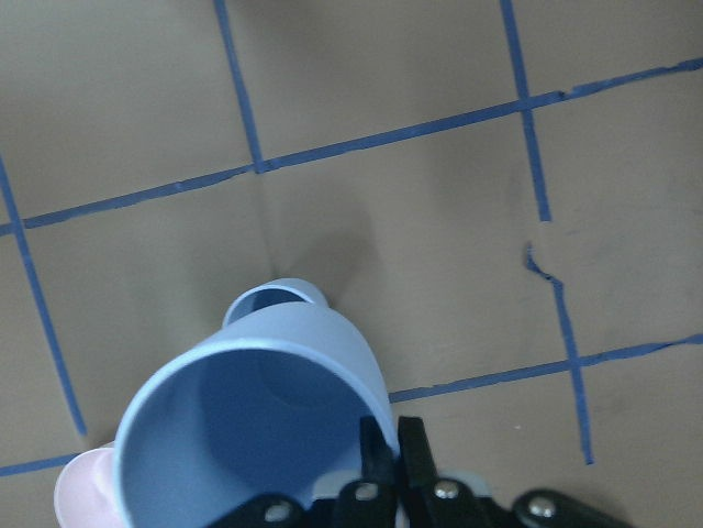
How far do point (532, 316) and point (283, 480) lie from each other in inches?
13.14

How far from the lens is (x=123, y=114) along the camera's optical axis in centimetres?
46.4

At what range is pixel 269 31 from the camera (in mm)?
445

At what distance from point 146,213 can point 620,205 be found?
1.407ft

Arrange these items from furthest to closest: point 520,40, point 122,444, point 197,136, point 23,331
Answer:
point 23,331 → point 197,136 → point 520,40 → point 122,444

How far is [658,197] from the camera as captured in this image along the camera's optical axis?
442 mm

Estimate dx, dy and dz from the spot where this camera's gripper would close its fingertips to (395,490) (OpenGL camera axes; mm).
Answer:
(-2, 5, 38)

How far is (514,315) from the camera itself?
0.46 meters

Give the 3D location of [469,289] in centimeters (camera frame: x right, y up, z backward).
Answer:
(10.2, -2.7, -46.4)

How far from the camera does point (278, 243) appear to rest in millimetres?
470

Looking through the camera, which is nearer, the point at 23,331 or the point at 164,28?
the point at 164,28

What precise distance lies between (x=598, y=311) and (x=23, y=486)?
23.56 inches

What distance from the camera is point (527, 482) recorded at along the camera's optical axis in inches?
19.07

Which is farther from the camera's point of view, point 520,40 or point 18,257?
point 18,257

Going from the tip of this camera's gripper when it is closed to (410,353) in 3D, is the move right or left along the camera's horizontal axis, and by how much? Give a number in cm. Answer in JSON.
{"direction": "right", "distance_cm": 3.8}

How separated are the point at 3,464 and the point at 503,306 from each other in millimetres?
531

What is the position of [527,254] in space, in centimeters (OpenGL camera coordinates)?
(15.2, 0.5, -45.6)

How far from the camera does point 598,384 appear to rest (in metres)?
0.47

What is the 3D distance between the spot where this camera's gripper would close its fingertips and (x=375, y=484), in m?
0.05

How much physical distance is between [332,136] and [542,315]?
24.9cm

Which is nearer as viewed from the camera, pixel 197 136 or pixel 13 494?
pixel 197 136

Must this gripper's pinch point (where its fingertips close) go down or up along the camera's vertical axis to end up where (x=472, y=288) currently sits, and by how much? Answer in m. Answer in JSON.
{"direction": "up", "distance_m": 0.034}

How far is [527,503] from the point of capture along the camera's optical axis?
0.11m

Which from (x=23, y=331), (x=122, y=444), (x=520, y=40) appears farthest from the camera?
(x=23, y=331)

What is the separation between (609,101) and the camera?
0.43m

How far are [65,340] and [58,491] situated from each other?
0.14m

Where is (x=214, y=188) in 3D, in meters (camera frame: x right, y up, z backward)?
(-0.132, 0.066, -0.467)
